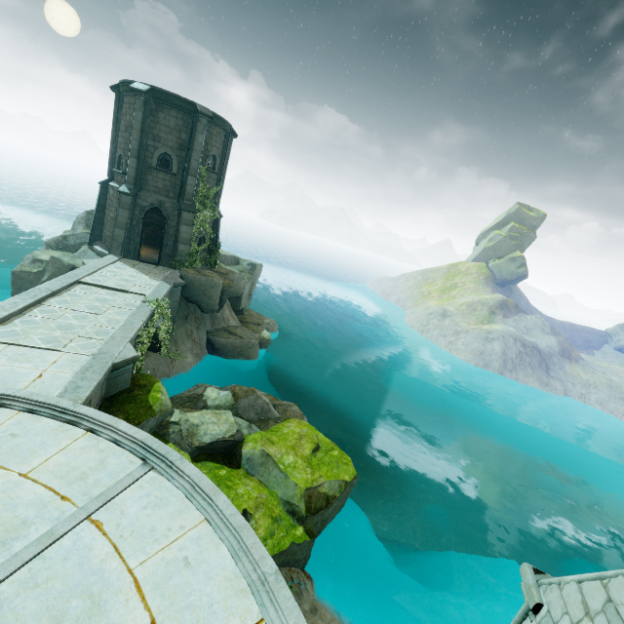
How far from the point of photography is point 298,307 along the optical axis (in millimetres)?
66125

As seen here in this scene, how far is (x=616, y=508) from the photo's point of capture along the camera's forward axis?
25.1 metres

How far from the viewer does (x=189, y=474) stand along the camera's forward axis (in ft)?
19.9

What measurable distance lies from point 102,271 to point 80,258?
12.3 feet

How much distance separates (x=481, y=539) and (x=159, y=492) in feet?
77.8

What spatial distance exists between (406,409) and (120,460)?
30.7 metres

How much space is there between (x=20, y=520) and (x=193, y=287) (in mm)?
16071

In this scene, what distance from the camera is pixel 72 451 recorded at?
601cm

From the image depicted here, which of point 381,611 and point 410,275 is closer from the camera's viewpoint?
point 381,611

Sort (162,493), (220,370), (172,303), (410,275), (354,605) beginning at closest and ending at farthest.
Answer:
(162,493), (354,605), (172,303), (220,370), (410,275)

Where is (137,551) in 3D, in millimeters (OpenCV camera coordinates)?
(-2654, 3650, 4758)

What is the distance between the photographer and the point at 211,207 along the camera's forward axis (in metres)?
21.6

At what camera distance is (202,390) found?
576 inches

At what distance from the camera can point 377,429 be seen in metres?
32.3

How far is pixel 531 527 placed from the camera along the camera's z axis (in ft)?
76.7

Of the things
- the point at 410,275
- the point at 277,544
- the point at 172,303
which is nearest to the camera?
the point at 277,544

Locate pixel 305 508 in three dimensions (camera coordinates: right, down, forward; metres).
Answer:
(-0.19, 5.84, 9.27)

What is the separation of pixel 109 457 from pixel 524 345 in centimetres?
4496

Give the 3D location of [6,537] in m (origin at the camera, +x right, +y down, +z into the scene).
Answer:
(-4.36, 3.22, 4.45)

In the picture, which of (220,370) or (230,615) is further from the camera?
(220,370)

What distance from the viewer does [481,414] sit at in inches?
1284

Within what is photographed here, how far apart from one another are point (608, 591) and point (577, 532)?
1104 inches

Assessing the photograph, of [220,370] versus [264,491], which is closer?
[264,491]
